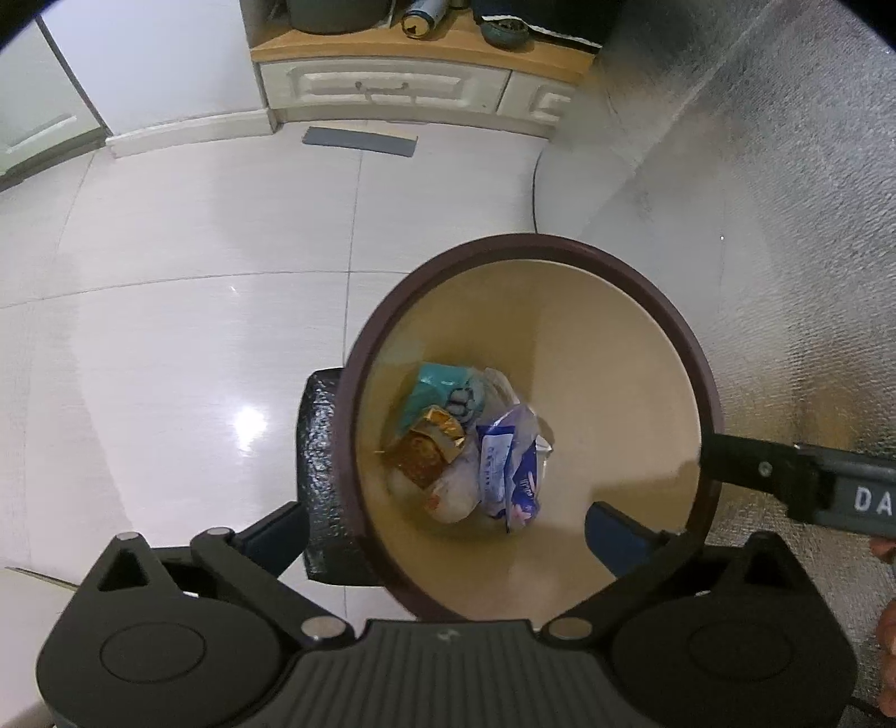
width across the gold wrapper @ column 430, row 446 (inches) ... 2.0
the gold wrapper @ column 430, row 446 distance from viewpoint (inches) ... 15.8
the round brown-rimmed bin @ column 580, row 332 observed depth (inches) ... 12.3
